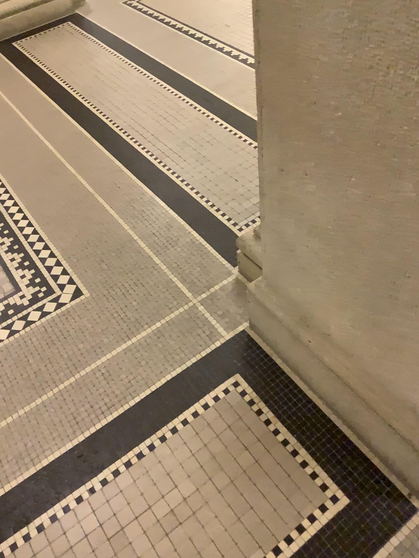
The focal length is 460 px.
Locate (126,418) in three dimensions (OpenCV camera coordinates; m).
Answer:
(-0.25, 0.45, 1.44)

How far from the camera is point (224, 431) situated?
4.51 ft

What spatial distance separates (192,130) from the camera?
8.07 feet

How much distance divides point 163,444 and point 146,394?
0.18m

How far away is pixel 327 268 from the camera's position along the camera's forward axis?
106 centimetres

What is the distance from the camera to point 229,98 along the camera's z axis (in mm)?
2627

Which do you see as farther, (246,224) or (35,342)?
(246,224)

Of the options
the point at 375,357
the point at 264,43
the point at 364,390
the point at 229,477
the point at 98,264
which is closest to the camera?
the point at 264,43

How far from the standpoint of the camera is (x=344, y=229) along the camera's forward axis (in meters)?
0.93

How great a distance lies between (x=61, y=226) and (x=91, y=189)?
0.87 ft

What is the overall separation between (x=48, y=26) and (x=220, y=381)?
3365 millimetres

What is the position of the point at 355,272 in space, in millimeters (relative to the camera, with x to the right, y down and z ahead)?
(311, -2, 977)

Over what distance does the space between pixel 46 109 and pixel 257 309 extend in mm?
2054

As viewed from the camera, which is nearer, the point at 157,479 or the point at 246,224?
the point at 157,479

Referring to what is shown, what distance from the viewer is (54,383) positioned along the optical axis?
1544 millimetres

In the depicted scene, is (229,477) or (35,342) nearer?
(229,477)

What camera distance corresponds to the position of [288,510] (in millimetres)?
1216

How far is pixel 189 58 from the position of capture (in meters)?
3.00

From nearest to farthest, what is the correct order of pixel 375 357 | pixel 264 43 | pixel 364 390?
1. pixel 264 43
2. pixel 375 357
3. pixel 364 390

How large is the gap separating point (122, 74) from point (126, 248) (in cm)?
160

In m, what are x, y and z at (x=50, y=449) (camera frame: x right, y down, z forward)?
(-0.48, 0.53, 1.39)

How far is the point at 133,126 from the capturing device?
8.38 ft

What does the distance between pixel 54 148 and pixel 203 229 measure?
109 cm
